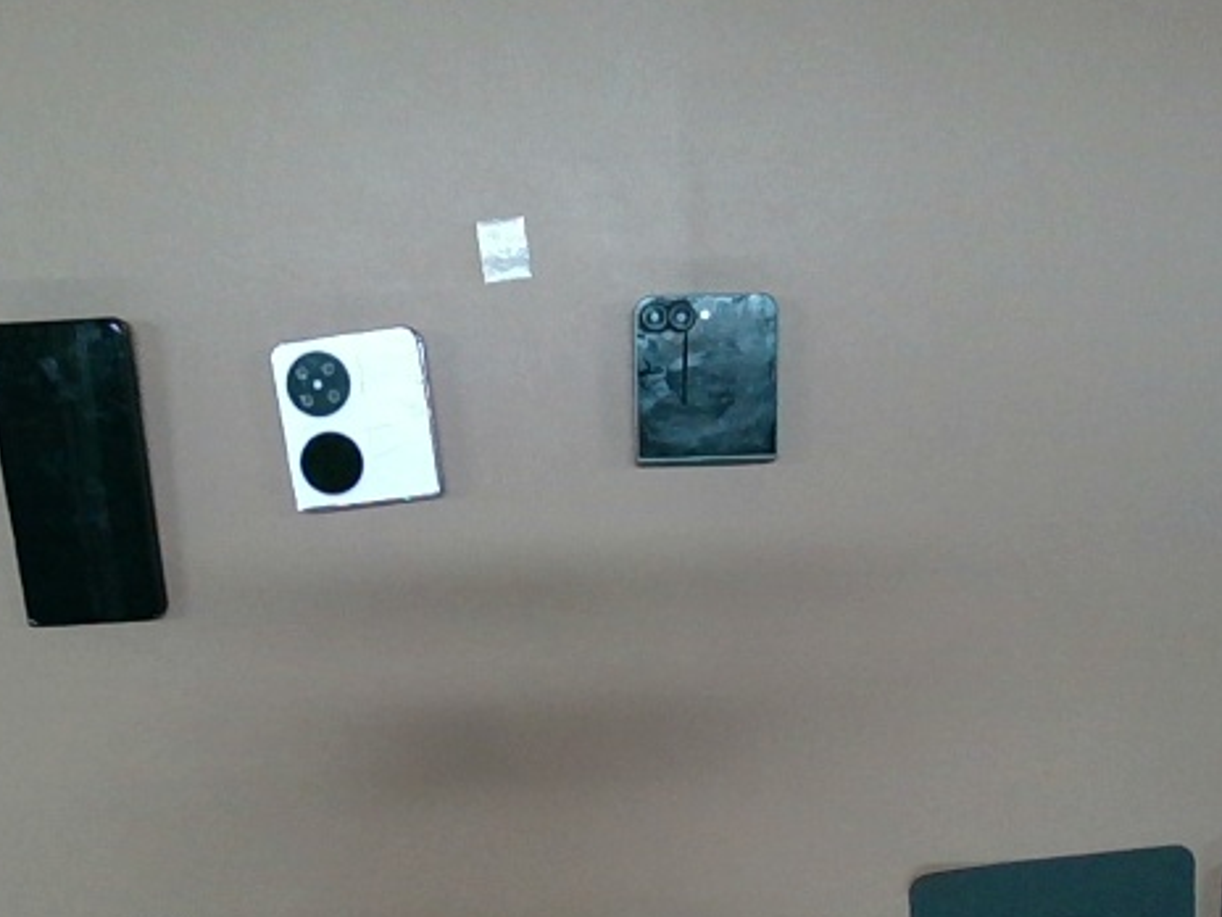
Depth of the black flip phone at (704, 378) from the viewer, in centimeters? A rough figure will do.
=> approx. 51cm
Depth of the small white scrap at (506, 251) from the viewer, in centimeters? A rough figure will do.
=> approx. 51cm
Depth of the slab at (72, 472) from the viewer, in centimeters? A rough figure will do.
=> approx. 52cm
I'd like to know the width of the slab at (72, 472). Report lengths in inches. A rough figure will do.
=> approx. 3in
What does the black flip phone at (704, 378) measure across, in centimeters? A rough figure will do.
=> approx. 7cm
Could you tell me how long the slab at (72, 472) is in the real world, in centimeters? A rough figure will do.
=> approx. 15cm
